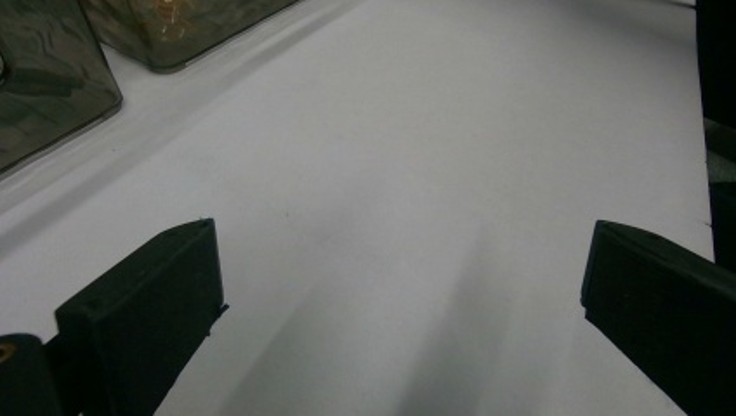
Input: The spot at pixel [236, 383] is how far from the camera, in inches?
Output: 4.3
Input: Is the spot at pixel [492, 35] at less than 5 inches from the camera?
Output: no
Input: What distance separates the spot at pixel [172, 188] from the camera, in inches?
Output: 5.8
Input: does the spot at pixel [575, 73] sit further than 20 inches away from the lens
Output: no
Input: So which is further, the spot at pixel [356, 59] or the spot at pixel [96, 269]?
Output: spot at pixel [356, 59]
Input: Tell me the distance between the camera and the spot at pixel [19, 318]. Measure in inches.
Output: 4.4
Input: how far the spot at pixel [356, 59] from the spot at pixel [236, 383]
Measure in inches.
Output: 7.1
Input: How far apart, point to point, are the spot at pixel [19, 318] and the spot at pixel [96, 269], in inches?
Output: 0.9
